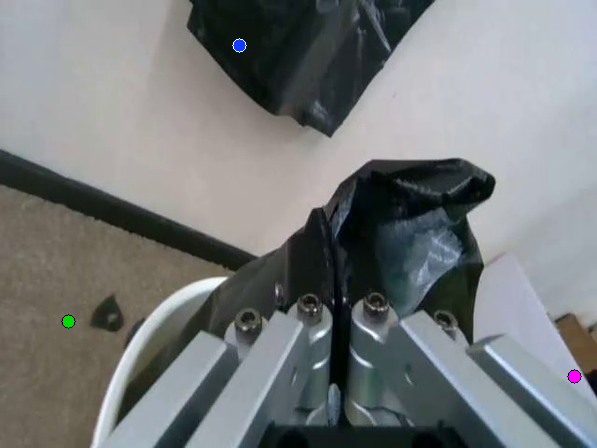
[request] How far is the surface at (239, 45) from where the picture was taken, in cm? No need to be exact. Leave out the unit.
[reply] 33
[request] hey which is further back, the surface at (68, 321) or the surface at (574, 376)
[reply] surface at (574, 376)
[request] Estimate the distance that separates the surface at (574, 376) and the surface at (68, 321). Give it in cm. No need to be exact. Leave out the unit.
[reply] 111
